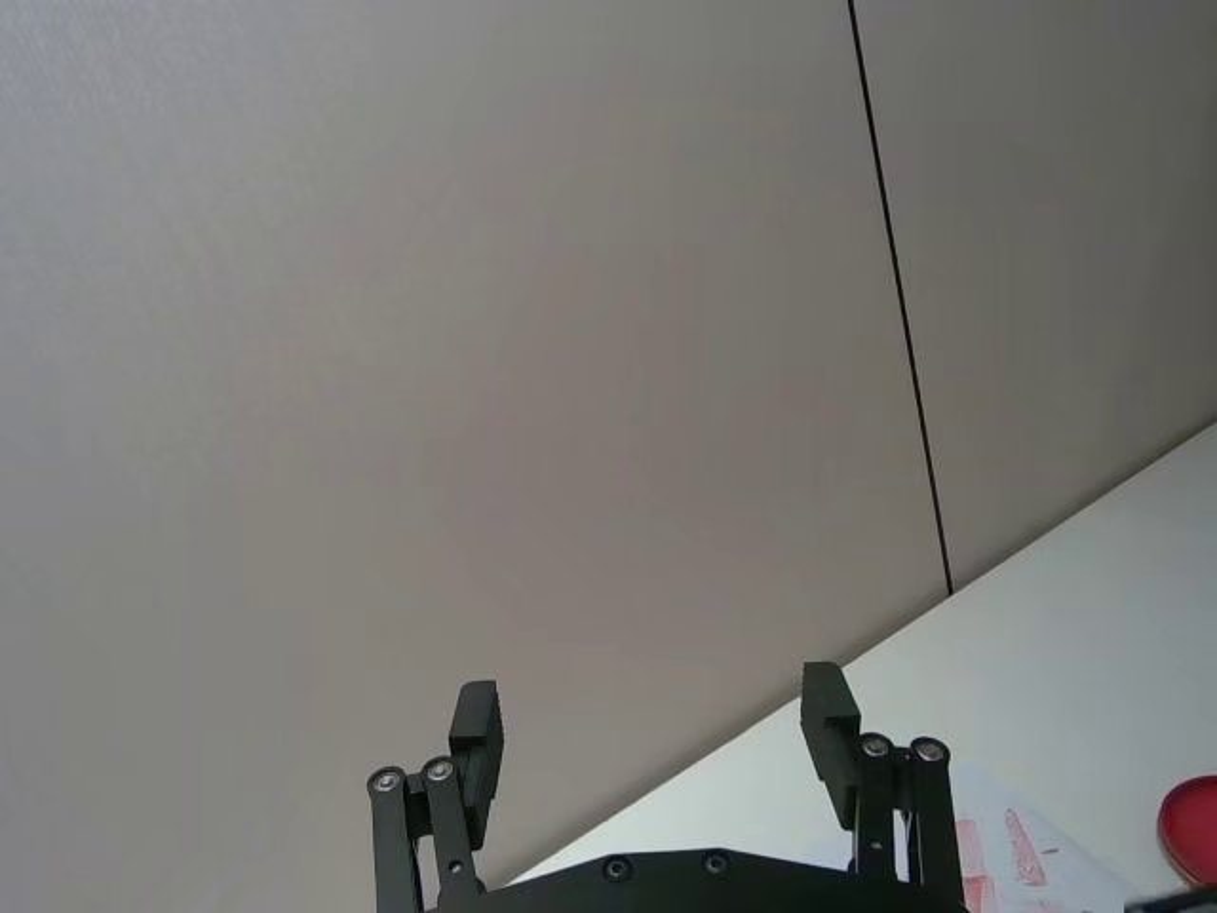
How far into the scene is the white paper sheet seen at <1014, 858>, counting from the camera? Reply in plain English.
12.6 inches from the camera.
